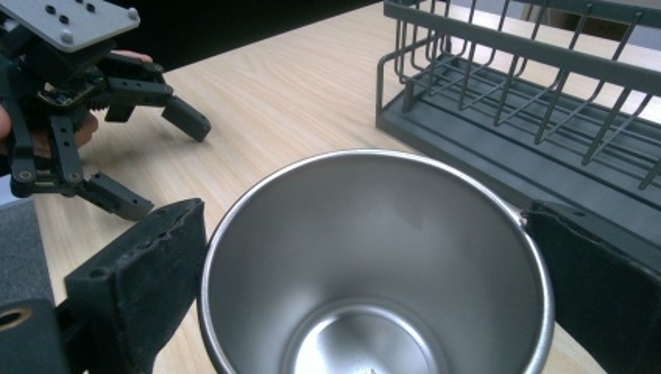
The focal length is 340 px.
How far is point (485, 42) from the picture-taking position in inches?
7.63

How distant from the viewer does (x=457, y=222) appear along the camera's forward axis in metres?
0.096

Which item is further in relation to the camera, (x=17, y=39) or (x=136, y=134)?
(x=136, y=134)

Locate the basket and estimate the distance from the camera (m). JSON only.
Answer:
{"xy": [498, 117], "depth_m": 0.212}

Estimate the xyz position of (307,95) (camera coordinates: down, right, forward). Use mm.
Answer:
(-95, -23, 353)

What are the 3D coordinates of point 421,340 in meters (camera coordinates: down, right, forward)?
(0.047, 0.028, 0.103)

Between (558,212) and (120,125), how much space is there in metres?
0.370

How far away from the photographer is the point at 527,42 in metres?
0.177

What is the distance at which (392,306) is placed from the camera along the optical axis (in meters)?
0.113

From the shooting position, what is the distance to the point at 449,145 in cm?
25.7

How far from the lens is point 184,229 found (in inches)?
3.00

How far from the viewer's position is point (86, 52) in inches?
7.95

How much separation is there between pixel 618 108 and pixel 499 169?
0.081 meters

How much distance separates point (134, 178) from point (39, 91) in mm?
87

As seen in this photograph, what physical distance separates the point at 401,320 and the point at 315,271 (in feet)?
0.106

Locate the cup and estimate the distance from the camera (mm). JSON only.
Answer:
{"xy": [374, 257], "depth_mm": 112}

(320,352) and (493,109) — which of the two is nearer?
(320,352)

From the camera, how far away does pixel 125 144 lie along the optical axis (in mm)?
309

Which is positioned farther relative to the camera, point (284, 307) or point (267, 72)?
point (267, 72)
